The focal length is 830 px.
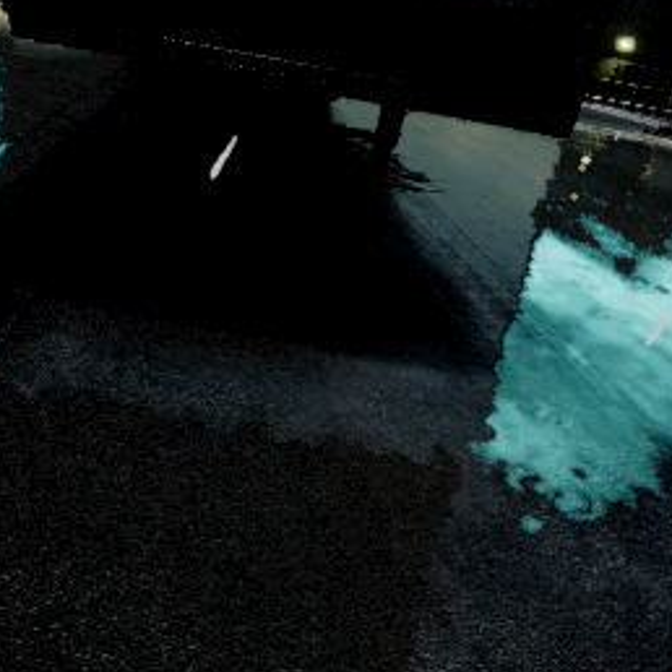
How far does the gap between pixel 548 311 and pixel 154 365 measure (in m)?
3.08

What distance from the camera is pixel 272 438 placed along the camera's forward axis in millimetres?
3174

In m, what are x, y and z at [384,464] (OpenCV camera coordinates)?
(0.16, 0.47, 3.21)

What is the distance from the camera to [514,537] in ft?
9.74

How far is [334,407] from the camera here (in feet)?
11.7

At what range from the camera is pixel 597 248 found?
26.6 ft

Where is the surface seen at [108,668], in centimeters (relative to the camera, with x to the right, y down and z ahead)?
(-54, 78, 193)

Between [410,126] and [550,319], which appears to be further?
[410,126]

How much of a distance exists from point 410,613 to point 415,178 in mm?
7868

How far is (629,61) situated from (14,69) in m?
44.7

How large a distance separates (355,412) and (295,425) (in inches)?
13.6

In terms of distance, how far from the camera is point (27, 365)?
3214 mm

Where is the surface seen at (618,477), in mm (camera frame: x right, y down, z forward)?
(1100, 557, 3611)

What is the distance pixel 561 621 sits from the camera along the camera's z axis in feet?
8.54

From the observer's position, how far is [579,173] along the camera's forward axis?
13621 mm

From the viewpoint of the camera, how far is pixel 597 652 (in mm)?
2514

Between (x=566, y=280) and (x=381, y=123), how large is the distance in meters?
2.02

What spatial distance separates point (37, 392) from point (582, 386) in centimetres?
278

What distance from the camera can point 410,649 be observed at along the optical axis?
2298 millimetres
